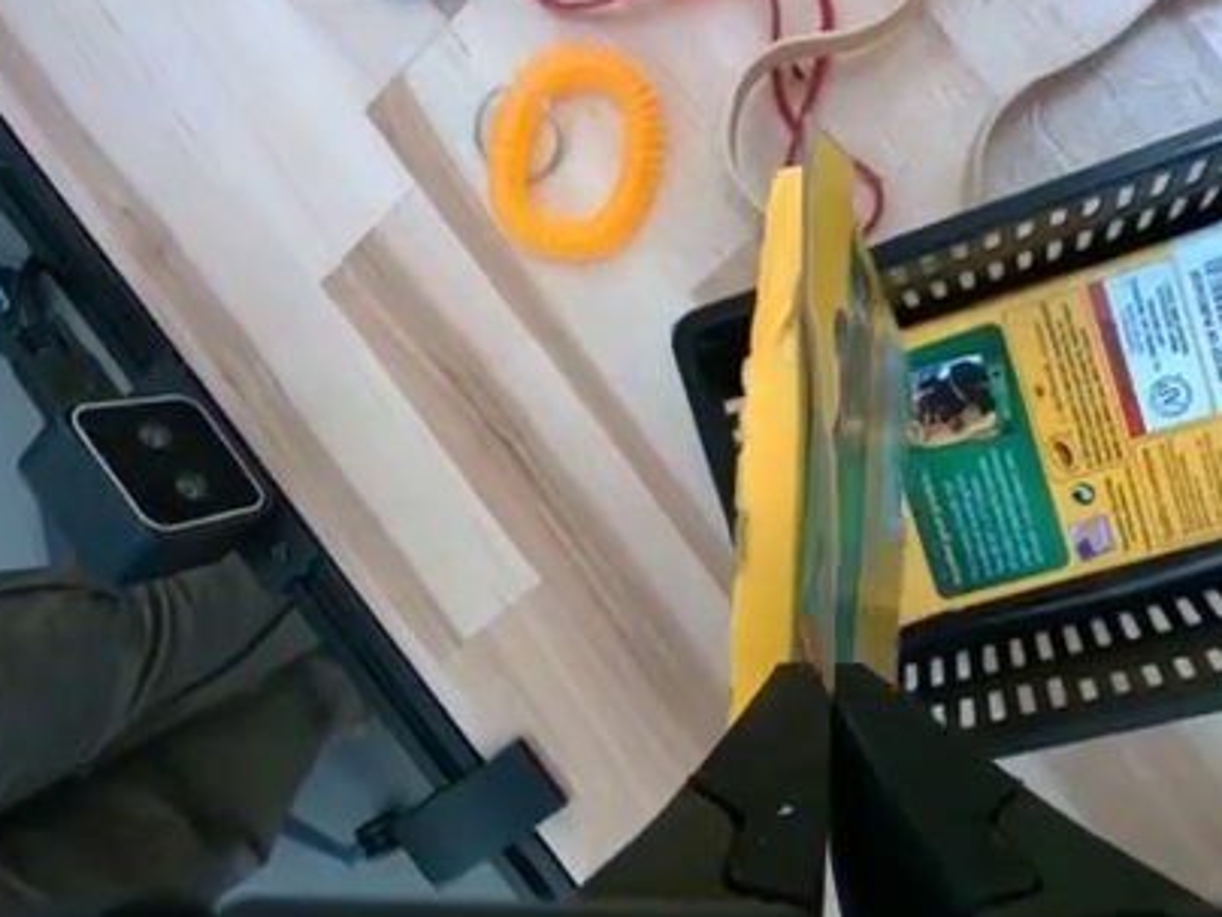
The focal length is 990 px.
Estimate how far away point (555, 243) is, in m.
0.27
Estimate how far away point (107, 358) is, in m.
0.31
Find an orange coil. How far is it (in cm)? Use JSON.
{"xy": [579, 71], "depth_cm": 25.7}
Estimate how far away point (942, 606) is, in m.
0.25
